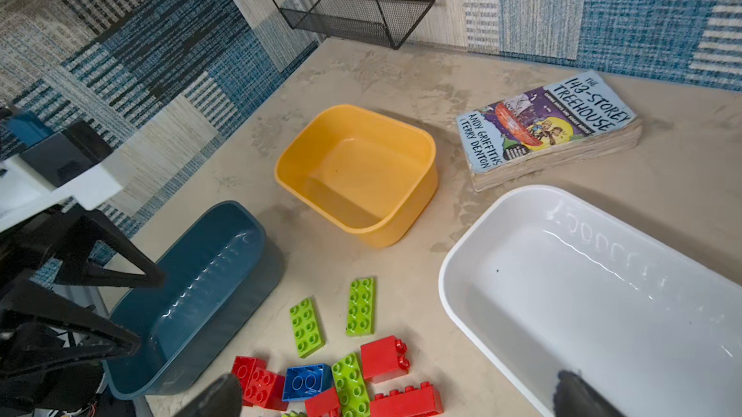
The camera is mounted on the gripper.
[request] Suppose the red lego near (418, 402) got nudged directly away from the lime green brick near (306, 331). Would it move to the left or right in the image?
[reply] right
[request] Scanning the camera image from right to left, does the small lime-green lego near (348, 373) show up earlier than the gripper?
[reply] no
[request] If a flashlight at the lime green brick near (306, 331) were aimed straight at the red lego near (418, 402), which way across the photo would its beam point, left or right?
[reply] right
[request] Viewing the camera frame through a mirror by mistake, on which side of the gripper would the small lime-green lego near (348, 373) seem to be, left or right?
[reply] right
